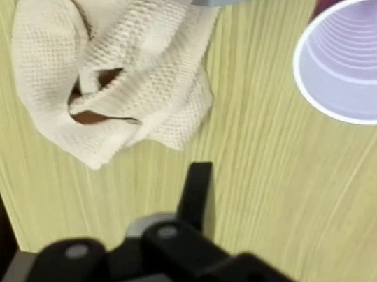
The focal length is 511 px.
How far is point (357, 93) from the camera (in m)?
0.330
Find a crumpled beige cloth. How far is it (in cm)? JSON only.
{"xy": [133, 38], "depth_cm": 35.7}
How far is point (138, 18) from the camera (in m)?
0.352
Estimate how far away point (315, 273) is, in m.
0.680
